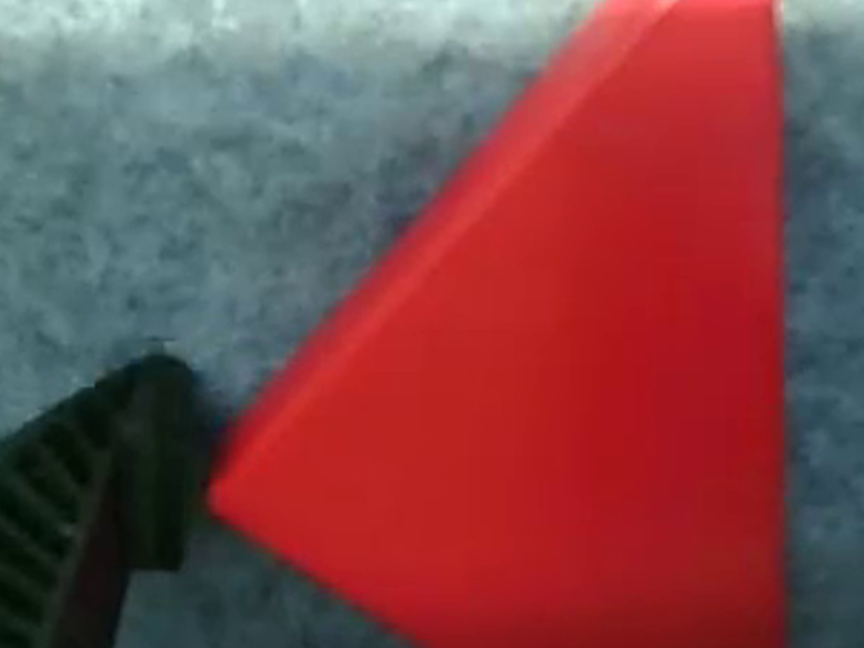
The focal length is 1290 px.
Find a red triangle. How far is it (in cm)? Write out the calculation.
Location: (515, 451)
Edges: (298, 359), (780, 353)
Span in the image = √((780 - 298)² + (359 - 353)²) = 482 px
Actual span ≈ 3.9 cm
Distance from the camera = focal length × actual span / span in the image = 1290 × 3.9 / 482 = 10.4 cm
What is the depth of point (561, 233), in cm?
9.9
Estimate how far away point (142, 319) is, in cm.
11.5
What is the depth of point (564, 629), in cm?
11.3
